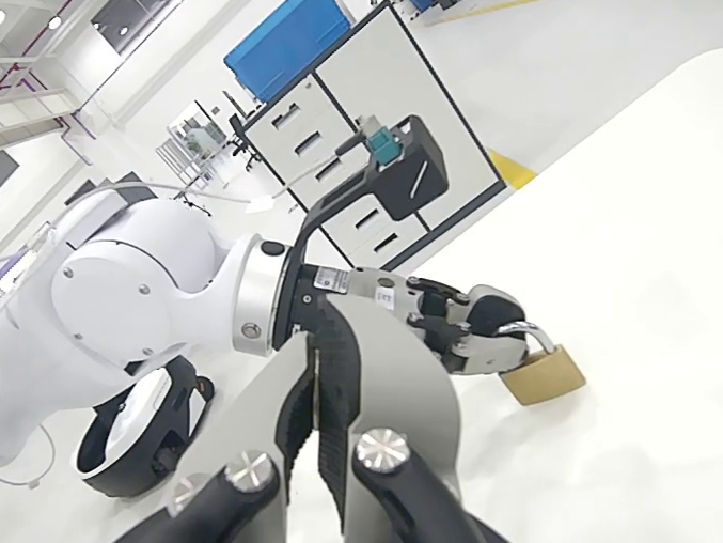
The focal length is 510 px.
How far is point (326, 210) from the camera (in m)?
0.294
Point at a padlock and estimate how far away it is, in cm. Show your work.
Position in the image: (550, 373)
Edge pixels: (504, 382), (558, 346)
Apparent size = √((558 - 504)² + (382 - 346)²) = 65 px
True size ≈ 3.9 cm
Distance = focal length · true size / apparent size = 510 · 3.9 / 65 = 30.6 cm
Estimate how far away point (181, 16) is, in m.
5.465
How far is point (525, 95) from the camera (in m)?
2.758
